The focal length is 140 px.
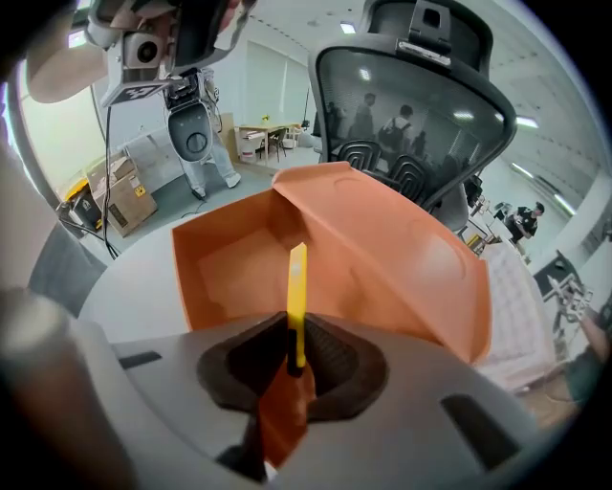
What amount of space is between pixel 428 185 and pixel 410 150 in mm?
113

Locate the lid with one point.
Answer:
(403,257)

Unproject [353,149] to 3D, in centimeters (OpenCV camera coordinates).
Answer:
(16.4, -28.8, 37.8)

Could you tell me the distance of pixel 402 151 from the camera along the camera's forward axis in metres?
0.297

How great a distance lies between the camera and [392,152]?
31.6cm

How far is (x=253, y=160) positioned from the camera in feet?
9.426

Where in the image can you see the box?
(235, 272)

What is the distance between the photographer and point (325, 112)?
0.323 metres

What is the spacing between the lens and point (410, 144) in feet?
0.881

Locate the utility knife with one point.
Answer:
(298, 286)

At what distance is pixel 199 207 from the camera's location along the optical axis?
5.246ft

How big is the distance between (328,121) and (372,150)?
0.508ft

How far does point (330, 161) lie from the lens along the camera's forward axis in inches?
17.82

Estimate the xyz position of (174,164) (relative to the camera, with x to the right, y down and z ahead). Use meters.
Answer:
(-2.373, -1.537, 2.022)

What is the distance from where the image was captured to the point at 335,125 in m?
0.347

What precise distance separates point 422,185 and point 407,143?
0.129 m

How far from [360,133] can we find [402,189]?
0.208 metres
